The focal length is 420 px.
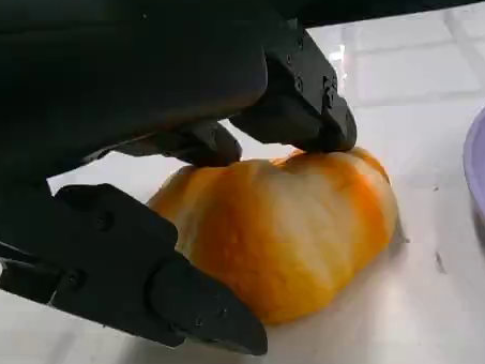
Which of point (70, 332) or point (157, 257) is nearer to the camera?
point (157, 257)

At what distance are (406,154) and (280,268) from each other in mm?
124

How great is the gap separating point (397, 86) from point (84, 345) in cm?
24.5

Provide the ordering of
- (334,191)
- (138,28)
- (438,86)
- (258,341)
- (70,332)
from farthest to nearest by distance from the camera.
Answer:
(438,86), (70,332), (334,191), (258,341), (138,28)

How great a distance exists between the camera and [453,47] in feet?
1.049

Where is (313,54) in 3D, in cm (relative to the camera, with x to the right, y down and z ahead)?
(2.2, -3.9, 12.9)

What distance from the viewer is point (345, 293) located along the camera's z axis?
157 mm

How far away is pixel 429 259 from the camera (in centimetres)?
16.0

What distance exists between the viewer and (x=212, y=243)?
0.133 meters

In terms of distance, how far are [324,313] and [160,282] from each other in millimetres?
80

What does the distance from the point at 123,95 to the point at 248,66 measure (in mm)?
30

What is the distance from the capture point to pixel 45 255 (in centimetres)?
7.6

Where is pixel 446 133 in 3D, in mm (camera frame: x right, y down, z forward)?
(113, -27, 228)

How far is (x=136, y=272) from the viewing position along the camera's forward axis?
0.091 metres

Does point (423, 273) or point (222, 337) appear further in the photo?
point (423, 273)

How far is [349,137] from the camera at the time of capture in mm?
155

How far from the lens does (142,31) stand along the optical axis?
0.228ft

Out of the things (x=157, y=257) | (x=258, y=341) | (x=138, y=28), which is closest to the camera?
(x=138, y=28)

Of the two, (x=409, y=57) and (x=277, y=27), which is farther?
(x=409, y=57)

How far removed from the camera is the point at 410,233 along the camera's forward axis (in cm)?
17.4

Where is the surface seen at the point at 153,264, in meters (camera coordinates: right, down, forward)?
(-0.020, 0.019, 0.095)

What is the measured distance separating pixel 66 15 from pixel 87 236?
40 millimetres
